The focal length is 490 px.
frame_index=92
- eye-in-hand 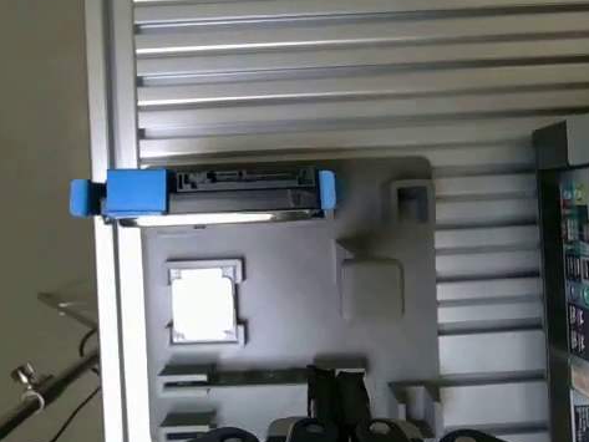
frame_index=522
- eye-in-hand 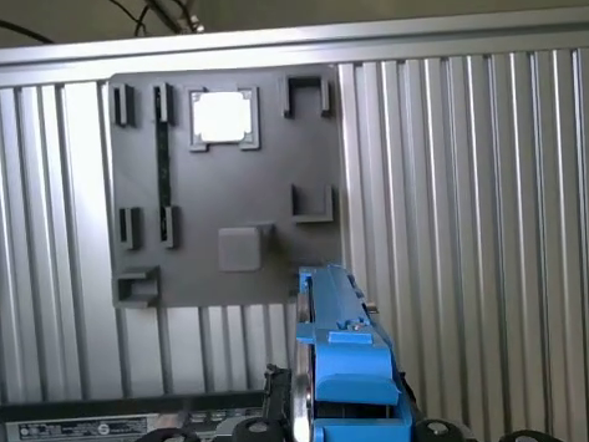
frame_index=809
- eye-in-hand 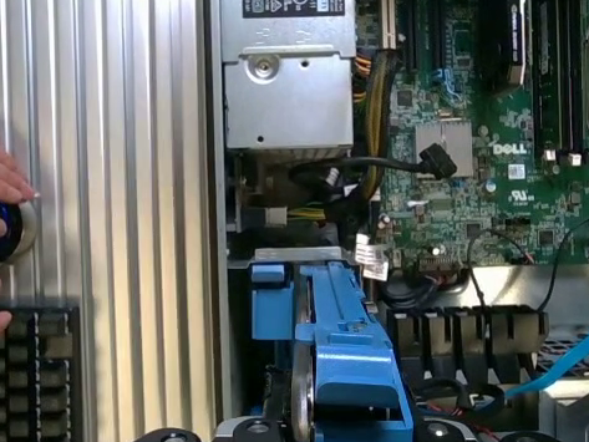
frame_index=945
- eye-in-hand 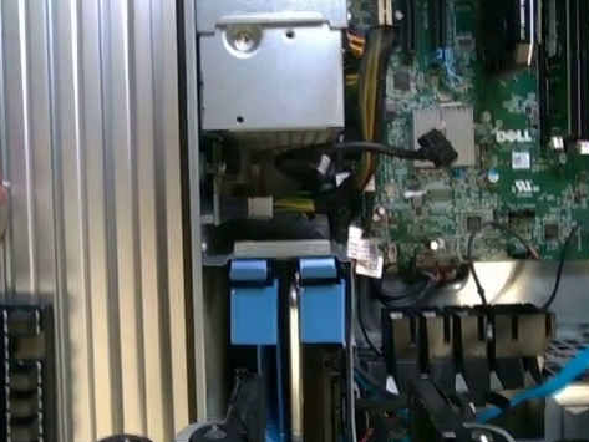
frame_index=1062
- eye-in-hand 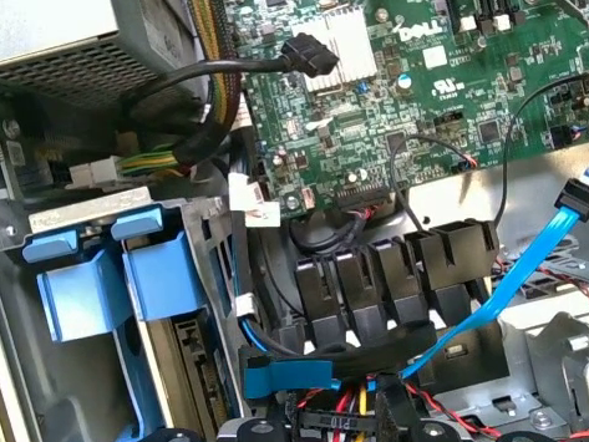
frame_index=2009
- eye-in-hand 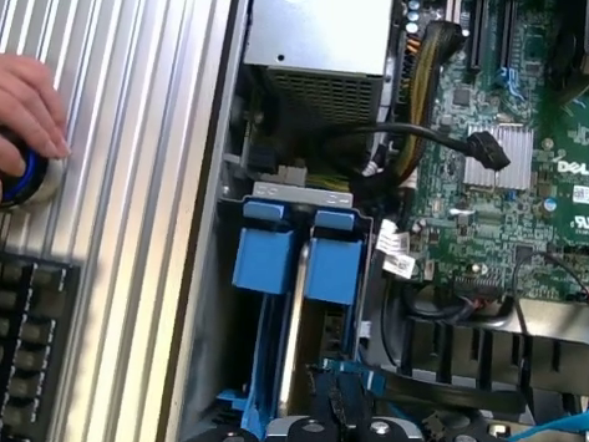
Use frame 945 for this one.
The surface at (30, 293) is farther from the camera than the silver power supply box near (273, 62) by 17.4 cm.
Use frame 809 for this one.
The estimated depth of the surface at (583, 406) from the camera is 28.0 cm.
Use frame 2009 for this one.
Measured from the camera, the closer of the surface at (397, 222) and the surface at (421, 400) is the surface at (421, 400).
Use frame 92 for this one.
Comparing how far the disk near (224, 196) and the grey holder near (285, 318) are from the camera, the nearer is the disk.
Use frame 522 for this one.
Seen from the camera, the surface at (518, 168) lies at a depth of 45.3 cm.
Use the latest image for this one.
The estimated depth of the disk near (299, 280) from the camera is 22.0 cm.
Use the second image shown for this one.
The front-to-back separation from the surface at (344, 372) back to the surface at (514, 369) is 36.0 cm.
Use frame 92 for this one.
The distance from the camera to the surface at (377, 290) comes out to 22.7 cm.
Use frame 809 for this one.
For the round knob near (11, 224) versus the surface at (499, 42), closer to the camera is the surface at (499, 42).
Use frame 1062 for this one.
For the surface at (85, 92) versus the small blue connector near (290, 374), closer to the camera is the small blue connector near (290, 374).
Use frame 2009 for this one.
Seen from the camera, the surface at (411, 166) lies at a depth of 28.1 cm.
